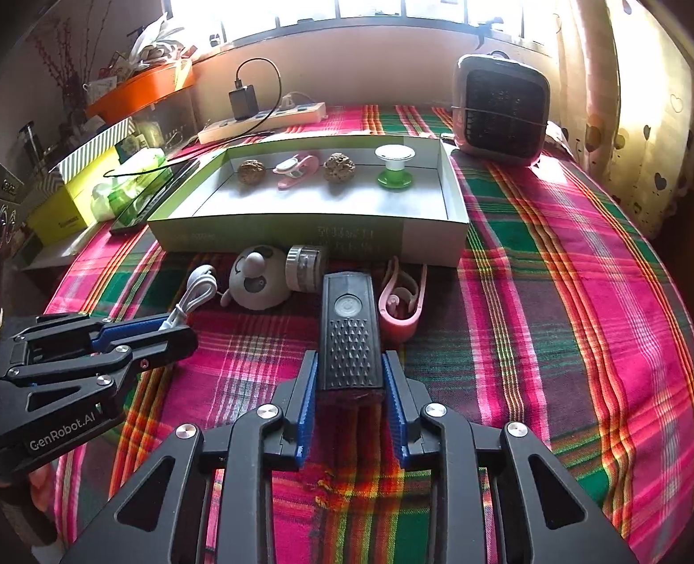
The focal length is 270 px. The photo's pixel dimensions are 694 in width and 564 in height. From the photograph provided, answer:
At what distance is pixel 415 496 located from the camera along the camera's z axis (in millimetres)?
83

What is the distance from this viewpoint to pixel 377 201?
21.9 cm

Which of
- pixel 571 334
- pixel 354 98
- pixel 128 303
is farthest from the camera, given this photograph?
pixel 354 98

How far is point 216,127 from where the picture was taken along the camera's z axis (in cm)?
43.0

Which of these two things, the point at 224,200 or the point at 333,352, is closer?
the point at 333,352

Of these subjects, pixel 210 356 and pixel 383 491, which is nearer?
pixel 383 491

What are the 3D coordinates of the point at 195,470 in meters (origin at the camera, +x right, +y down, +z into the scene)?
(-0.041, 0.050, 0.052)

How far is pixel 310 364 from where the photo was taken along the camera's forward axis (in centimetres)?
10.5

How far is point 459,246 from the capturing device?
0.149 meters

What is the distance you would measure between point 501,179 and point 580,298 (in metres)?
0.161

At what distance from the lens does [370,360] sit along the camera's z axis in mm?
108

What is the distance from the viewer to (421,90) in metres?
0.474

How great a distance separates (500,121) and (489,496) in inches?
12.99

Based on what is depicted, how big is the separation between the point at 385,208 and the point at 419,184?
0.050 metres

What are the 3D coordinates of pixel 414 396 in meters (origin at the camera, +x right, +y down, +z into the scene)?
(0.023, 0.039, 0.086)

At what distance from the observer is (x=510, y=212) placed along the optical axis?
20.3 centimetres

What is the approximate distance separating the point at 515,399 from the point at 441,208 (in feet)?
0.503

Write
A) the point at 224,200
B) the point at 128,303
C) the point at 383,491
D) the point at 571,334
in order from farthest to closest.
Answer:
the point at 224,200
the point at 128,303
the point at 571,334
the point at 383,491

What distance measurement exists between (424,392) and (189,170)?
1.281 feet

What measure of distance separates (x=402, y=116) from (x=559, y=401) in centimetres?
48.0

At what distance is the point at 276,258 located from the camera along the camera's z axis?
158 millimetres

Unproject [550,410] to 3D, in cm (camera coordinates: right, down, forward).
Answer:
(10.3, 6.4, 9.8)

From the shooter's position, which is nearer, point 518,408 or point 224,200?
point 518,408
